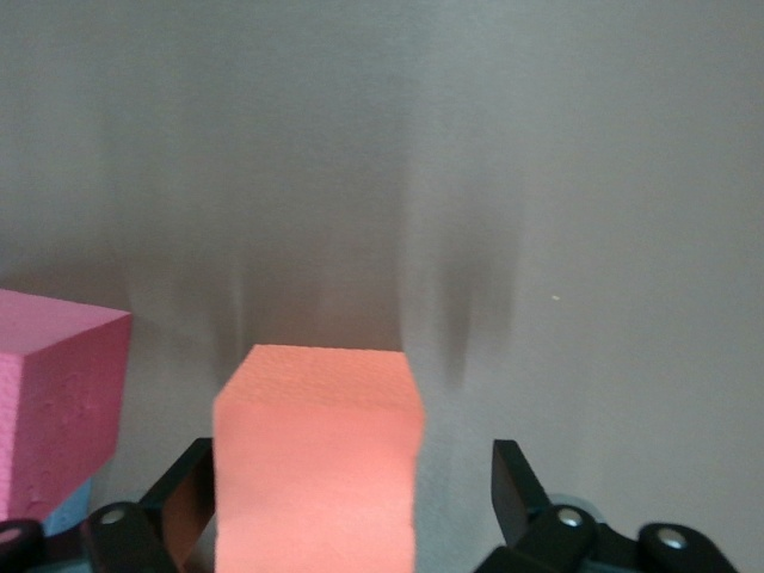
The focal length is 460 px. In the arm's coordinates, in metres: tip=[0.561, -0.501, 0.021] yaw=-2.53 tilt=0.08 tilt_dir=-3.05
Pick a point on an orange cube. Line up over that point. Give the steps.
Orange cube: at (316, 454)
Going straight down, the gripper lands at: (356, 466)
Error right in the image ≈ -0.010 m
Error up in the image ≈ 0.024 m
Image right, in the arm's axes = (cos(yaw), sin(yaw)) = (cos(-2.53), sin(-2.53)) = (-0.819, -0.574)
Image up, in the arm's axes = (-sin(yaw), cos(yaw)) = (0.574, -0.819)
Move = error right × image right + error up × image up = -0.010 × (-0.819, -0.574) + 0.024 × (0.574, -0.819) = (0.022, -0.014) m
Target = tip + move = (0.561, -0.501) + (0.022, -0.014) = (0.583, -0.515) m
Distance to move = √(0.022² + (-0.014)²) = 0.026 m
Lined up before the move (within 0.02 m)? 0.026 ≥ 0.02, so no
